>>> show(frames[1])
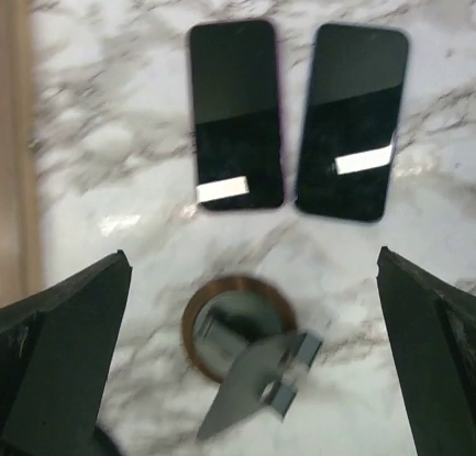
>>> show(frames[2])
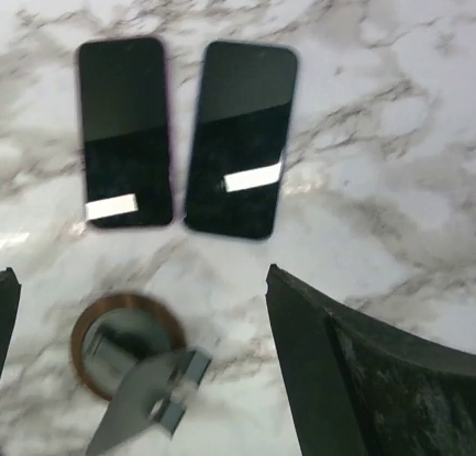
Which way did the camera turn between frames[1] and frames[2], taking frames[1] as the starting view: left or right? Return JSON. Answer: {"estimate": "right"}
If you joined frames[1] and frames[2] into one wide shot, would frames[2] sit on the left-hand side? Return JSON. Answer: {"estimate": "no"}
